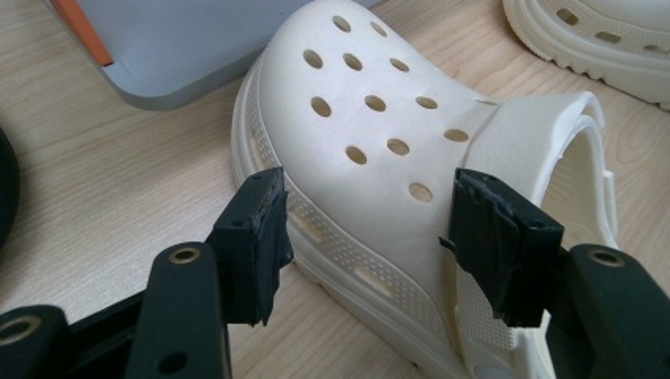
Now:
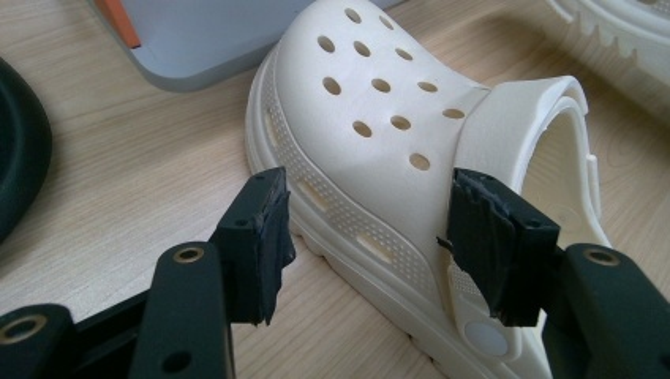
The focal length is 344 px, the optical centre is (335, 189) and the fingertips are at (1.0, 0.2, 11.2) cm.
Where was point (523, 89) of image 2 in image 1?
[536, 107]
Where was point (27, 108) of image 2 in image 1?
out of view
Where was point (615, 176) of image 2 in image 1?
[626, 172]
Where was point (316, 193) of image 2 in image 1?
[309, 224]
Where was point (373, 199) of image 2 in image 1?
[371, 233]
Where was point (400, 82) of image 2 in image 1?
[396, 99]
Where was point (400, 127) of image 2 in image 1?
[398, 152]
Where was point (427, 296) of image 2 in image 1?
[433, 332]
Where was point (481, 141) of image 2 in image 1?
[489, 169]
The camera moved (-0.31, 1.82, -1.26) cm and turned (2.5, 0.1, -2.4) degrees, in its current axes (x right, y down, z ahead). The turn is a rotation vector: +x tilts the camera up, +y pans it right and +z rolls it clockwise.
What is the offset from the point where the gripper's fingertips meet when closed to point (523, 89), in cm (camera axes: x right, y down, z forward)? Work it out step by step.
In image 1: (536, 107)
Lens distortion: small
With the camera's turn undone = (536, 107) rotated by (-2.5, -0.1, 2.4) degrees = (536, 131)
Disparity in y = 131 - 89 = 42 px
Pixels from centre = 131 - 189 = -58 px
Depth = (focal length * move down - pixels from centre * move ahead) / disparity = (344 * 1.82 - (-58) * (-1.26)) / 42 = (626.08 - 73.08) / 42 = 553 / 42 = 13.2 cm
Right of the camera = (x - centre x) * depth / focal length = (523 - 335) * 13.2 / 344 = 7.2 cm
Down from the camera = (y - centre y) * depth / focal length = (89 - 189) * 13.2 / 344 = -3.8 cm
From the fingertips = (right, down, depth) - fingertips = (7.2, -3.8, 13.2) - (1.0, 0.2, 11.2) = (6.2, -4.0, 2.0) cm
Would the fingertips close on that exact spot? no
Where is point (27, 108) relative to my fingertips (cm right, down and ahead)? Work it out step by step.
In image 1: out of view, so can't triangulate
Depth by eye ~ 15.9 cm
Right of the camera ~ -14.4 cm
Down from the camera ~ -3.8 cm
From the fingertips = (right, down, depth) - fingertips = (-14.4, -3.8, 15.9) - (1.0, 0.2, 11.2) = (-15.4, -4.0, 4.7) cm
Would the fingertips close on that exact spot? no
